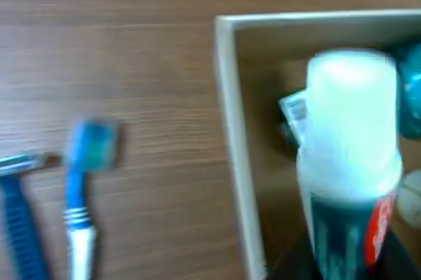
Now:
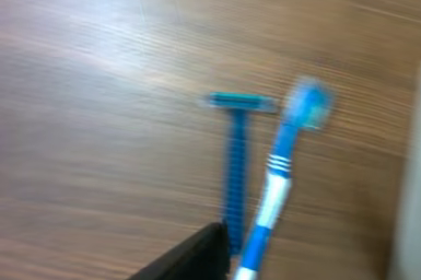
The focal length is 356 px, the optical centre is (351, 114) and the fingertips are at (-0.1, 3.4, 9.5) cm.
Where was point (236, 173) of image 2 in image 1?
[25, 246]
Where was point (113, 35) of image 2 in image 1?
out of view
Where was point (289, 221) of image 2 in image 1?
[114, 270]
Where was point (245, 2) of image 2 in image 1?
out of view
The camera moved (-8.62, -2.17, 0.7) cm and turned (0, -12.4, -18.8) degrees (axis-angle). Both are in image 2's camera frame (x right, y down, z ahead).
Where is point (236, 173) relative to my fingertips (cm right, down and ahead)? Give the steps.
Same point in image 1: (25, 246)
Lens distortion: small
Without the rotation = (25, 246) rotated by (0, 12.4, 18.8) degrees = (124, 142)
Parallax in x = 124 - 236 = -112 px
Pixels from centre = 124 - 351 = -227 px
Depth = (focal length * move right - pixels from centre * move ahead) / parallax = (356 * (-8.62) - (-227) * 0.7) / (-112) = (-3068.72 - (-158.9)) / (-112) = -2909.82 / (-112) = 26.0 cm
Right of the camera = (x - centre x) * depth / focal length = (236 - 351) * 26.0 / 356 = -8.4 cm
Down from the camera = (y - centre y) * depth / focal length = (173 - 114) * 26.0 / 356 = 4.3 cm
From the fingertips = (right, down, depth) - fingertips = (-8.4, 4.3, 26.0) - (-0.1, 3.4, 9.5) = (-8.3, 0.9, 16.5) cm
Between the fingers? no
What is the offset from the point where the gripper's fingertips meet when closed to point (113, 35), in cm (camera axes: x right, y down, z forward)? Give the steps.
Same point in image 1: out of view, so can't triangulate
Estimated depth ≈ 24.6 cm
Right of the camera ≈ -16.6 cm
Down from the camera ≈ -5.5 cm
From the fingertips = (right, down, depth) - fingertips = (-16.6, -5.5, 24.6) - (-0.1, 3.4, 9.5) = (-16.5, -8.9, 15.1) cm
Between the fingers? no
